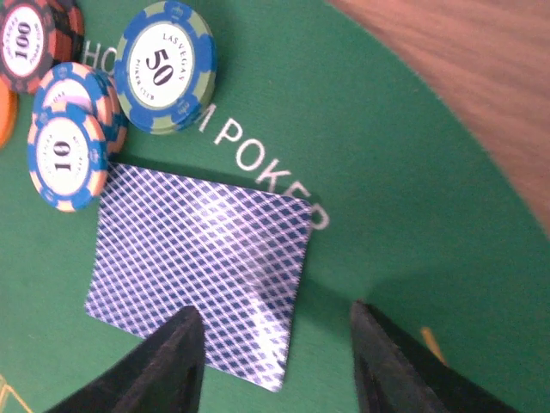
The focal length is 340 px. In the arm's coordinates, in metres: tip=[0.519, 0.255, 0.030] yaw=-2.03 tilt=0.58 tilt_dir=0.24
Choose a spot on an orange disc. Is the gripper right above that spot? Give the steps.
Orange disc: at (9, 98)
Spot straight below the gripper: (289, 313)
Error right in the picture ≈ -0.129 m
Error up in the picture ≈ 0.081 m
Picture right, in the arm's axes = (cos(yaw), sin(yaw)) = (cos(-2.03), sin(-2.03)) = (-0.443, -0.896)
Picture up, in the arm's axes = (-sin(yaw), cos(yaw)) = (0.896, -0.443)
Move = error right × picture right + error up × picture up = -0.129 × (-0.443, -0.896) + 0.081 × (0.896, -0.443) = (0.130, 0.080) m
Target = tip + move = (0.519, 0.255) + (0.130, 0.080) = (0.649, 0.335) m
Length of the move = √(0.130² + 0.080²) = 0.153 m
Lined up (within 0.02 m)? 0.153 ≥ 0.02, so no
